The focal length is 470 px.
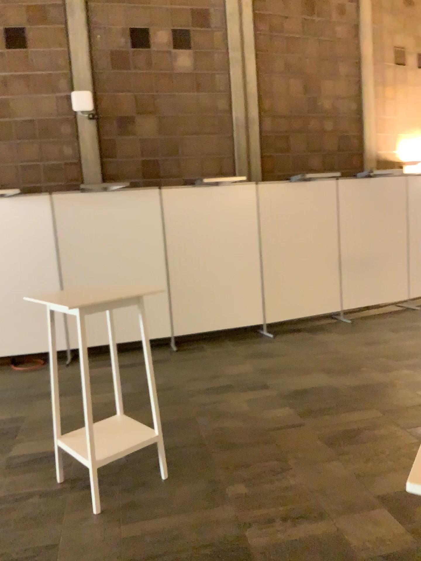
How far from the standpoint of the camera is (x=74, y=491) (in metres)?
2.78

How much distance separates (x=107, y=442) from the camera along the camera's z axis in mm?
2838

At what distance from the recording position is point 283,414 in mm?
3652

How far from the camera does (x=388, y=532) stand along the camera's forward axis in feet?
7.46

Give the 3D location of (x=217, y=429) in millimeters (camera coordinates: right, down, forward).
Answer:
(55, 1141, 3463)

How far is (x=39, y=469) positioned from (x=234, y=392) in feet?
5.70

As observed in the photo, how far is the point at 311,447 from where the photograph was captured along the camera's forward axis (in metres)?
3.12

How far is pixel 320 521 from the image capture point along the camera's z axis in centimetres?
239

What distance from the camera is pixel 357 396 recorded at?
3.89m

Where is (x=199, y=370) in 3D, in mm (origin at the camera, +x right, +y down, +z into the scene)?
(-103, 986, 4840)

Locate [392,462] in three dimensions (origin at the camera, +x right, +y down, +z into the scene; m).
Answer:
(1.11, 1.14, 2.85)

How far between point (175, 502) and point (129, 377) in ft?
7.09

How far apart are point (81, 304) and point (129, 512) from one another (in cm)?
116

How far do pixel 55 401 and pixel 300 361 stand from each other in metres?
2.77

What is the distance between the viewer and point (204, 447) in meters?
3.21

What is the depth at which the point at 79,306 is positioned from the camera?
2646 mm
